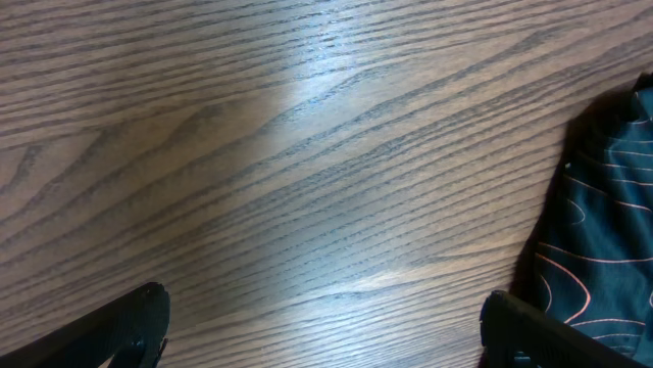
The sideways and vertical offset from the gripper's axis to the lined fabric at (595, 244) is 17.4 centimetres to the right and 5.6 centimetres down.
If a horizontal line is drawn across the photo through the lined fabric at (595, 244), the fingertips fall below it.
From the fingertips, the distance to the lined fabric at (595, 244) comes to 20.9 centimetres.
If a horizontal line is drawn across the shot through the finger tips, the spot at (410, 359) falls below it.
